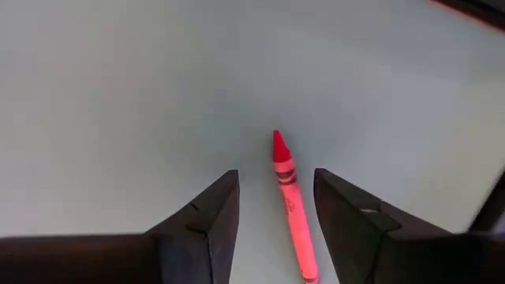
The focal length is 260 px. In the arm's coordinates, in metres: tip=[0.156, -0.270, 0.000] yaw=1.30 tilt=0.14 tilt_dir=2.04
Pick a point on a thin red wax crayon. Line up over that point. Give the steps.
Thin red wax crayon: pixel (289, 203)
Spot straight below the gripper: (275, 182)
Error right in the picture ≈ 0.007 m
Error up in the picture ≈ -0.010 m
Picture right, in the arm's axes = (cos(yaw), sin(yaw)) = (cos(1.30), sin(1.30)) = (0.267, 0.964)
Picture up, in the arm's axes = (-sin(yaw), cos(yaw)) = (-0.964, 0.267)
Move = error right × picture right + error up × picture up = 0.007 × (0.267, 0.964) + (-0.010) × (-0.964, 0.267) = (0.012, 0.004) m
Goal = tip + move = (0.156, -0.270) + (0.012, 0.004) = (0.168, -0.266) m
Distance to move = √(0.012² + 0.004²) = 0.013 m
Already lined up (within 0.02 m)? 0.013 < 0.02, so yes
